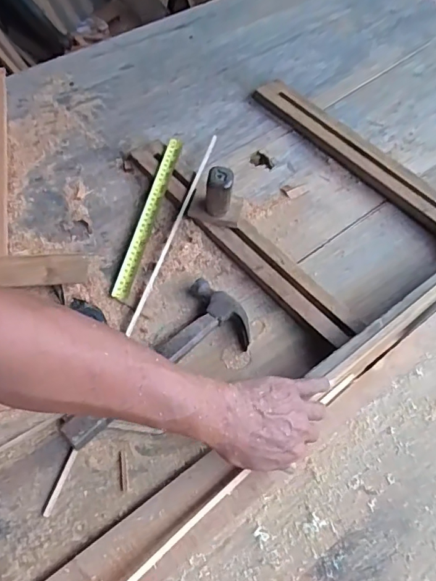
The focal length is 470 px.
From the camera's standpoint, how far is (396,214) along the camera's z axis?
75.5 centimetres

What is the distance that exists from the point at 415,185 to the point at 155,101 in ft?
1.549

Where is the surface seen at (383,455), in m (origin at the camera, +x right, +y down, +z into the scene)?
(0.189, 0.190, 0.534)

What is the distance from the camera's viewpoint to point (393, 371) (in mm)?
594

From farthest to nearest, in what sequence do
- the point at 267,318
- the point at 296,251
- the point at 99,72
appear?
1. the point at 99,72
2. the point at 296,251
3. the point at 267,318

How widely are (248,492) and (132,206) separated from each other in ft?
1.476

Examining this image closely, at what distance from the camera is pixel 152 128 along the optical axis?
2.737 ft

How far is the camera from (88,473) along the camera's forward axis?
1.634ft

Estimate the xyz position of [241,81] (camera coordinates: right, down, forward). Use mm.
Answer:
(44, -390, 933)

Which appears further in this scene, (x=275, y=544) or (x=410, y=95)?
(x=410, y=95)

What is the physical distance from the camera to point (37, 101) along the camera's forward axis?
0.881 metres

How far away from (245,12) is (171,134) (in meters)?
0.423

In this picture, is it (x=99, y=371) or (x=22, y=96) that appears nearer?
(x=99, y=371)

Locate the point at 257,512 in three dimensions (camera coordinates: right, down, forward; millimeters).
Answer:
(43, 236, 487)

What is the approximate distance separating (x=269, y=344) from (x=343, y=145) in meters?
0.405

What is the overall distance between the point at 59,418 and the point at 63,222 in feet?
1.013

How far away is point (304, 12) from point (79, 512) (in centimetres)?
106.7

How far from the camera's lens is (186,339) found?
0.573 m

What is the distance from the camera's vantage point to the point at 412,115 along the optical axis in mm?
902

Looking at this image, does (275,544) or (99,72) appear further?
(99,72)

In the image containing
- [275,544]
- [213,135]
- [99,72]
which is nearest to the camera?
[275,544]

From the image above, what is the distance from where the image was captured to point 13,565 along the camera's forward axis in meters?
0.442

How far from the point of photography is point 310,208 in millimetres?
750
